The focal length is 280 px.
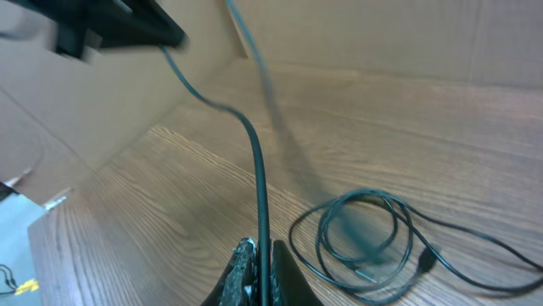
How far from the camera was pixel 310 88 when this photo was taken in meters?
0.70

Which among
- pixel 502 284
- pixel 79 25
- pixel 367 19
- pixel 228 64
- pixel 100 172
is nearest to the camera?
pixel 79 25

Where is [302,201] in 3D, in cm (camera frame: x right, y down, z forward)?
(5.6, 8.3, 46.4)

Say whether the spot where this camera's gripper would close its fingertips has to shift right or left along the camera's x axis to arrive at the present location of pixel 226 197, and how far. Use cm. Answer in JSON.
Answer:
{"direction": "left", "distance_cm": 8.3}

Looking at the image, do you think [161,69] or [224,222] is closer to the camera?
[224,222]

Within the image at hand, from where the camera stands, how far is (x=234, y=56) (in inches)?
39.84

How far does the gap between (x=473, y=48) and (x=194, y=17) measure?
749mm

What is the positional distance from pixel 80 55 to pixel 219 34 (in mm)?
772

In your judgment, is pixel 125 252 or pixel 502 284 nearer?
pixel 502 284

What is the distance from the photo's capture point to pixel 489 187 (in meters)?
0.37

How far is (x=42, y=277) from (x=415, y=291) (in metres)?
0.69

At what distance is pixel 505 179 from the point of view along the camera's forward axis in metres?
0.37

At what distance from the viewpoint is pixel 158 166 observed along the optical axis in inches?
27.47

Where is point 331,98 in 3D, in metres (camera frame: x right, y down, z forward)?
(0.144, -0.124, 0.639)

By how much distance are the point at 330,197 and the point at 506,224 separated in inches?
8.80

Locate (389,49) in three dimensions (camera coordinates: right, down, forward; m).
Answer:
(0.260, -0.221, 0.594)

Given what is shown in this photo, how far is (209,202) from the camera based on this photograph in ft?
1.77

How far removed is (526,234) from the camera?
319 mm

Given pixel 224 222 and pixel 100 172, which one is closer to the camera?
pixel 224 222

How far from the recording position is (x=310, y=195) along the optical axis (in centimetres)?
46.6

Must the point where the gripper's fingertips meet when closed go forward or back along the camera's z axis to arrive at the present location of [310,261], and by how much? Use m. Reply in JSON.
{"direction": "forward", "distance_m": 0.293}

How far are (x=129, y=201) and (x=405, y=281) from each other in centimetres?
58.1

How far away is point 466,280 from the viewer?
308 mm

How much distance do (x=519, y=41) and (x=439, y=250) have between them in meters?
0.37

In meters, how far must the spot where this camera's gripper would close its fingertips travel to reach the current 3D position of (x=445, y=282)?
0.32

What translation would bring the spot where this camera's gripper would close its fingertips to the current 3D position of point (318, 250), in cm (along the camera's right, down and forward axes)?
(7.1, 10.6, 29.8)

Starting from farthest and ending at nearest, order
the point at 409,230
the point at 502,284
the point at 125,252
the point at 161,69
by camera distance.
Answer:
1. the point at 161,69
2. the point at 125,252
3. the point at 409,230
4. the point at 502,284
